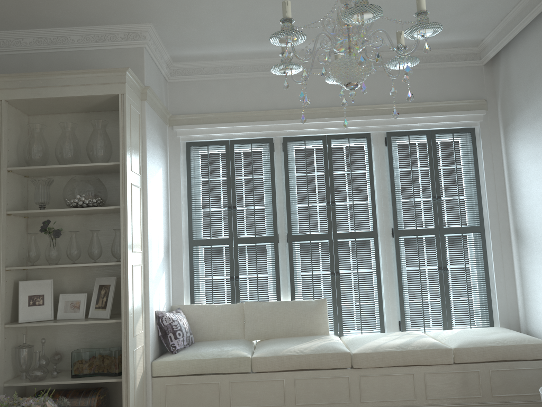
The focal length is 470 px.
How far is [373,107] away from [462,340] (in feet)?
7.49

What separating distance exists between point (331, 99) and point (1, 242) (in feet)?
10.3

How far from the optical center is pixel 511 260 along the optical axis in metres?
4.46

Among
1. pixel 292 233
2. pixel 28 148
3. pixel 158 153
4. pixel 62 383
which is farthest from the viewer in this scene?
pixel 292 233

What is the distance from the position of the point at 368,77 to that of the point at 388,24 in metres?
0.68

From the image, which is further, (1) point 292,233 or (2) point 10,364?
(1) point 292,233

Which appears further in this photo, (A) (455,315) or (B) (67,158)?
(A) (455,315)

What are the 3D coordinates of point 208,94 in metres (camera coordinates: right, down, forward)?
(-0.63, -1.09, 4.71)

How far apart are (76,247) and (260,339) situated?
1.82 m

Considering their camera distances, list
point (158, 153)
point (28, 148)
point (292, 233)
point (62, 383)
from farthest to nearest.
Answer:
point (292, 233) > point (158, 153) > point (28, 148) > point (62, 383)

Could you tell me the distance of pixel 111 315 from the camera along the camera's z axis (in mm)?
3647

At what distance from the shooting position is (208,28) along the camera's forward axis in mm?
4019

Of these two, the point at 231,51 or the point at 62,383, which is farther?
the point at 231,51

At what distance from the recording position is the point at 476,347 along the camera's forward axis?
365 centimetres

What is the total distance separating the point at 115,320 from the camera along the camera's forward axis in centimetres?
334

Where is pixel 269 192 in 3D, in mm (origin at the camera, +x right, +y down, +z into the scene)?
(-18, -112, 4632)

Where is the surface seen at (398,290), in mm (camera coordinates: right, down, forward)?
(1208, 818, 4434)

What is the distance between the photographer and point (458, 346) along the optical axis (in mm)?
3666

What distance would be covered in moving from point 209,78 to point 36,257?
7.66 feet

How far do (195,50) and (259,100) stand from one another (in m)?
0.77

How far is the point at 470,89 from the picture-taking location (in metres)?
4.66

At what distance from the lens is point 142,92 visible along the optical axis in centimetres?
388

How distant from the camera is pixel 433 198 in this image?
178 inches
